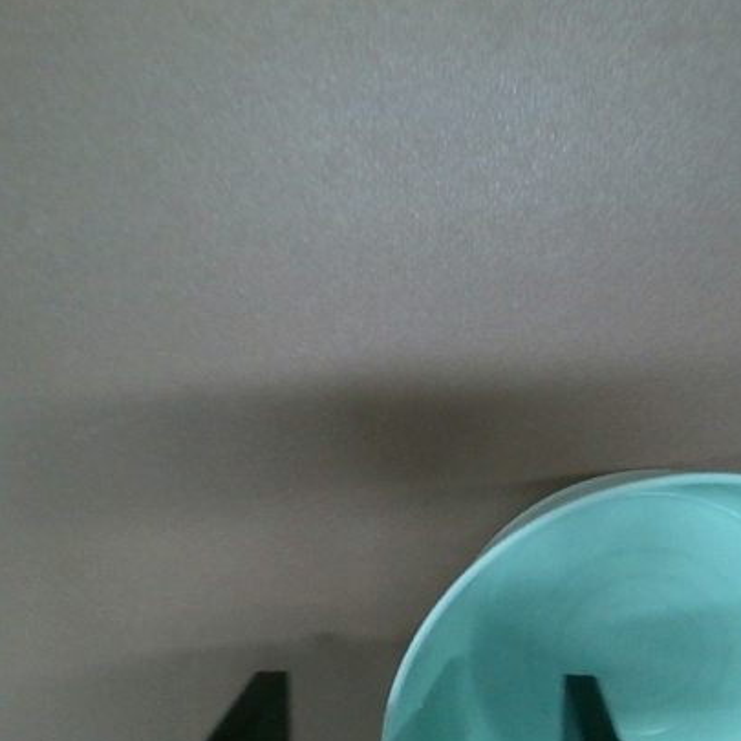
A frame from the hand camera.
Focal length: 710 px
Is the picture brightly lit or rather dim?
rather dim, with soft shadows
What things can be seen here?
a turquoise bowl, a greyish-brown surface, two dark gripper tips
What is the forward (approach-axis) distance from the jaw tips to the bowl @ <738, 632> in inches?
about 0.5 inches
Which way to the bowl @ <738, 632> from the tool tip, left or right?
right
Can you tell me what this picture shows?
An empty-looking turquoise bowl, partly cut off at the lower right, sits on a plain greyish-brown surface, with two dark gripper tips at the bottom edge.
